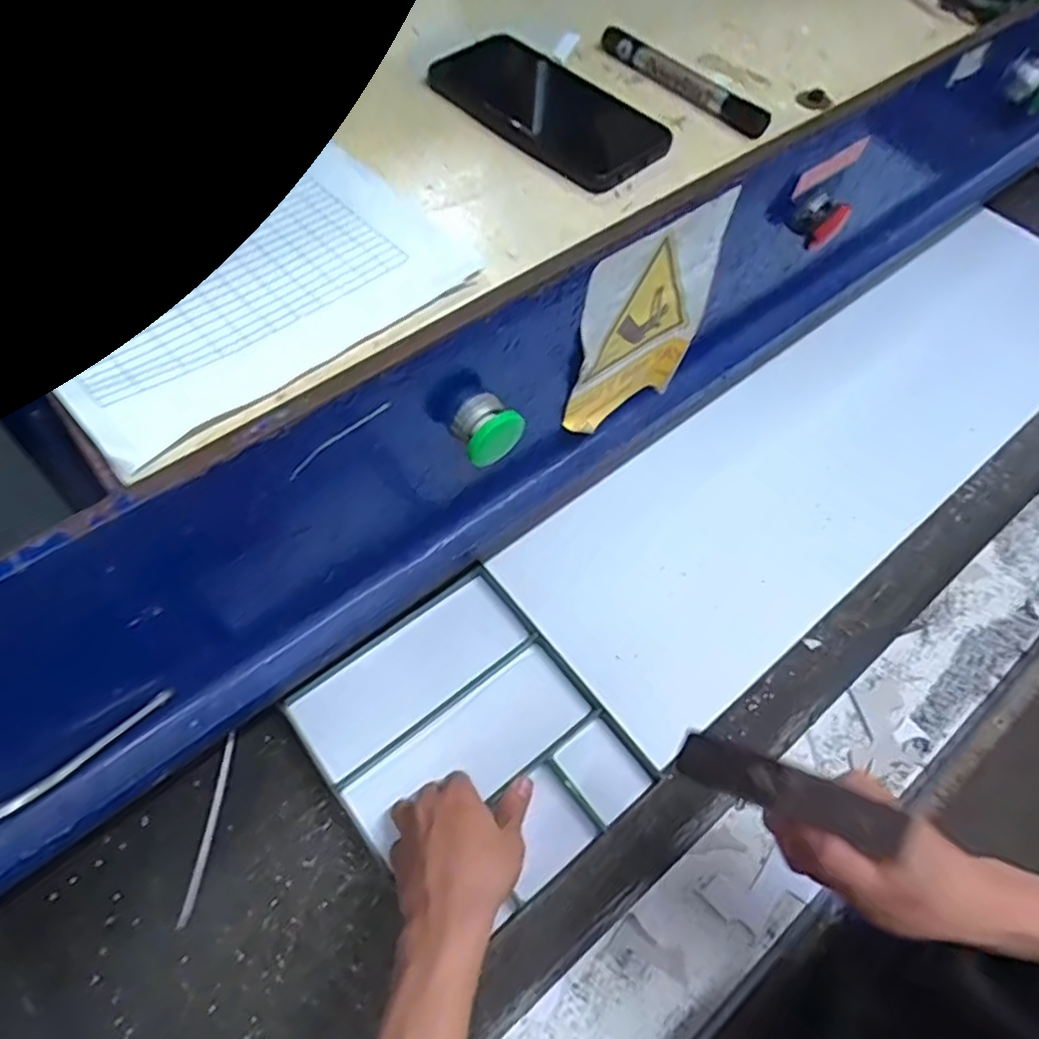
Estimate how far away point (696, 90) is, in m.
0.446
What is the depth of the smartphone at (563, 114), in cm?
44.2
